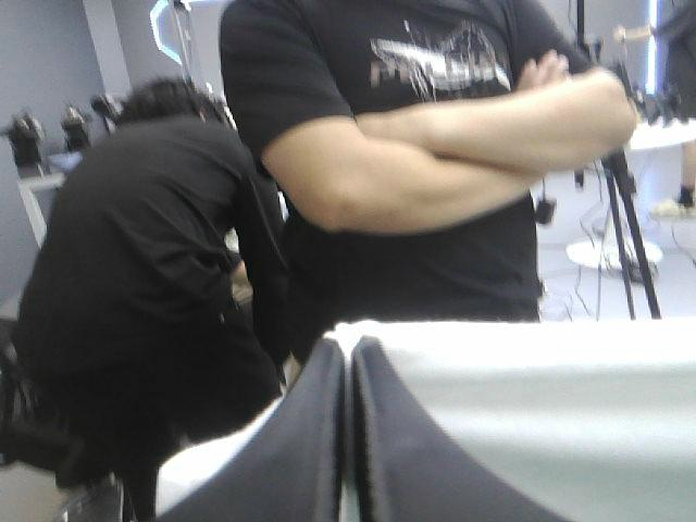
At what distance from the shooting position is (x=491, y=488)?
0.064m

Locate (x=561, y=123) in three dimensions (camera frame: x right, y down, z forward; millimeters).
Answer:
(203, -104, 505)

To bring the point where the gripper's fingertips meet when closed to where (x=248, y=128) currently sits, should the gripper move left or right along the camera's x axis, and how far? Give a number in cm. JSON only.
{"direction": "left", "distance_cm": 9.3}

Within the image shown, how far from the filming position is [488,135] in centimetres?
49.7

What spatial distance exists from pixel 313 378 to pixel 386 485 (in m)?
0.032

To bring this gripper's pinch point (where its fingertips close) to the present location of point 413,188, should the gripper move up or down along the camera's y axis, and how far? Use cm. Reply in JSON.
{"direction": "up", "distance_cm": 7.2}

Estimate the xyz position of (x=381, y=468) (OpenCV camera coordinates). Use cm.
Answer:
(0.5, 3.0, 7.0)

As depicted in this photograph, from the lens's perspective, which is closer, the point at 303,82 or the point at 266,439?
the point at 266,439

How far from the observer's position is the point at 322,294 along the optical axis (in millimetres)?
596

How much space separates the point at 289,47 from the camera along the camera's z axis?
510mm

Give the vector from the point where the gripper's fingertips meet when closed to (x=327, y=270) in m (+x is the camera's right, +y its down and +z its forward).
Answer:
(-0.019, 0.007, 0.459)

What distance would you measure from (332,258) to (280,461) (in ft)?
1.636

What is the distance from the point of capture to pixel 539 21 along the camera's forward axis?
2.030 feet

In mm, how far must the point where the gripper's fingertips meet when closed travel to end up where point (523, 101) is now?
453

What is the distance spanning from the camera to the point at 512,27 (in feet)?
2.016

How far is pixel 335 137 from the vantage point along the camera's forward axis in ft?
1.577

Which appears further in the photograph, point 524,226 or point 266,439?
point 524,226

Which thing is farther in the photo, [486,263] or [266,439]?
[486,263]

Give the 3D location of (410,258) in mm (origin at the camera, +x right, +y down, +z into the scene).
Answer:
(69, 25, 550)

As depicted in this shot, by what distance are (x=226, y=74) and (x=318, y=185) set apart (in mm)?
157

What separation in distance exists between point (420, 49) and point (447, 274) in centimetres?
23.3

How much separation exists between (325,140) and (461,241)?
0.183 metres

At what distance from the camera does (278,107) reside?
0.497 meters

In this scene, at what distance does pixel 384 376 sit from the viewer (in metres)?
0.096

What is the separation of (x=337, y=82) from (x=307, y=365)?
468mm
